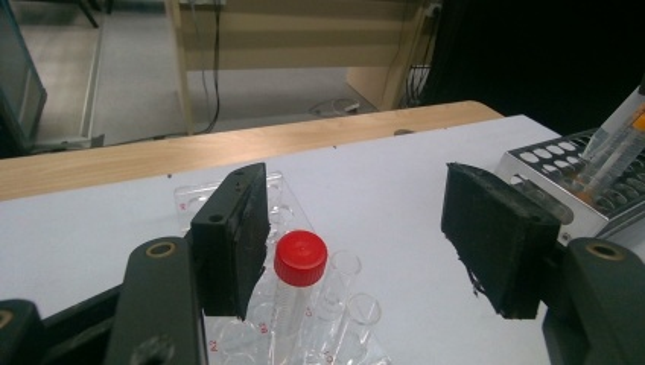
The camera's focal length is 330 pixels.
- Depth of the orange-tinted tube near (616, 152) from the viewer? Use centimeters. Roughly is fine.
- around 32 centimeters
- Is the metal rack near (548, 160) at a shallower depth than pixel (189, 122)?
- yes
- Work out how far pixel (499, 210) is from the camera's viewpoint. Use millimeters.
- around 78 millimeters
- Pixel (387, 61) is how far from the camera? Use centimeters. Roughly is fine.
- around 174 centimeters
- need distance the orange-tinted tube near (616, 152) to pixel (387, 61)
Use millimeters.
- around 1555 millimeters
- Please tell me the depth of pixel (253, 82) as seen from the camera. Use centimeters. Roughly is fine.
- around 219 centimeters
